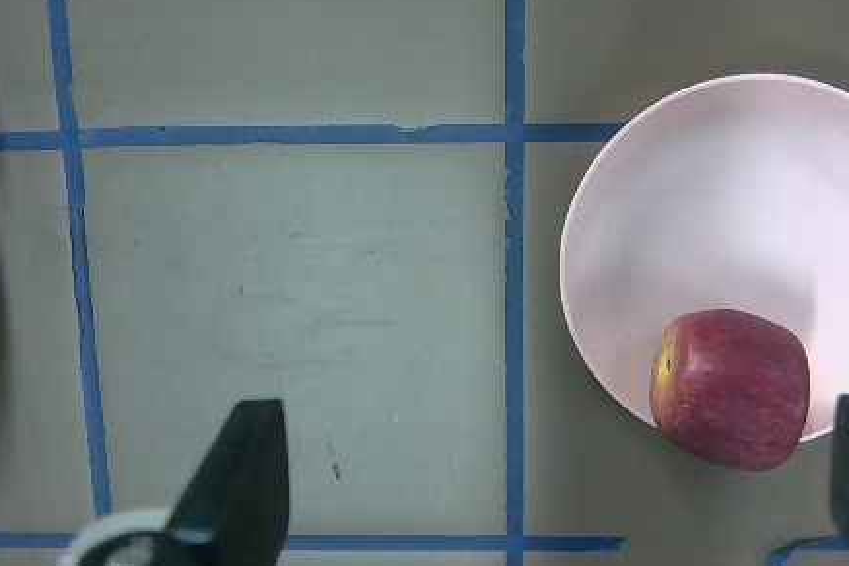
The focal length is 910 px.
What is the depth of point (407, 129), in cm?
48.1
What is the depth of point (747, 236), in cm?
48.3
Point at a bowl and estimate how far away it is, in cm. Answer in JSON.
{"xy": [762, 195], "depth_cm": 47.8}
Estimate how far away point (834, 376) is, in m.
0.486
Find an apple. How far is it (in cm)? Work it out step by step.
Pixel: (729, 389)
Edges: (653, 372), (809, 403)
Size in the image = √((809 − 653)² + (403 − 372)²) = 159 px
Physical size ≈ 7.5 cm
Depth = focal length × physical size / size in the image = 910 × 7.5 / 159 = 42.9 cm
